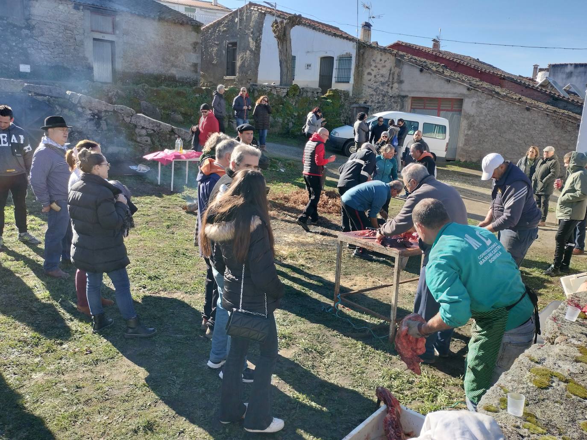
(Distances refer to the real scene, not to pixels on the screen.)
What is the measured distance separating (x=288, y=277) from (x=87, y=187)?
10.2 feet

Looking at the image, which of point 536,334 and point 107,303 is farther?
point 107,303

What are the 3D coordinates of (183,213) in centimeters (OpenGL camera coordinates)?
(-214, 12, -870)

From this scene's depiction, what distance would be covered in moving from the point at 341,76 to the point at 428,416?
24471mm

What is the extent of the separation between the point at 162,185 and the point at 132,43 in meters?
12.9

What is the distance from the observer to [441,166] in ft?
63.3

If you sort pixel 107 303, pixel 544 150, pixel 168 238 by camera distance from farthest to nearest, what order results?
pixel 544 150, pixel 168 238, pixel 107 303

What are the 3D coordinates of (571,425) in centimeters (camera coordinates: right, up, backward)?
(121, -89, -196)

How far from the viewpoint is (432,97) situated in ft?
70.5

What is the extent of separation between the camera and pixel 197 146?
11.4 m

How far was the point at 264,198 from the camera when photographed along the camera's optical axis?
3.04 metres

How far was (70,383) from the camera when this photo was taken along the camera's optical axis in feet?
12.1

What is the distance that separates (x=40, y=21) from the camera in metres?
18.1

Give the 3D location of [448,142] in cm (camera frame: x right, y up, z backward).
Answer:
(706, 354, -2047)

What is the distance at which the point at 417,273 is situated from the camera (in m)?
6.86

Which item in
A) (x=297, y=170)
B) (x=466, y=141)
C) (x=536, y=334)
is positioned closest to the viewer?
(x=536, y=334)

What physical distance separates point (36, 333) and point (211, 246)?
92.5 inches

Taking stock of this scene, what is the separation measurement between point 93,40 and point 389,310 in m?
19.6

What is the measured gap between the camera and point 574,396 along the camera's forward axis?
2141 millimetres

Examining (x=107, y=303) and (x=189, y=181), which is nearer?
(x=107, y=303)

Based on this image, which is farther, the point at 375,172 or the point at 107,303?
the point at 375,172

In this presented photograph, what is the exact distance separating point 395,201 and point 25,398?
9414 millimetres

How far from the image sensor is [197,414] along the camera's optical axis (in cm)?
342
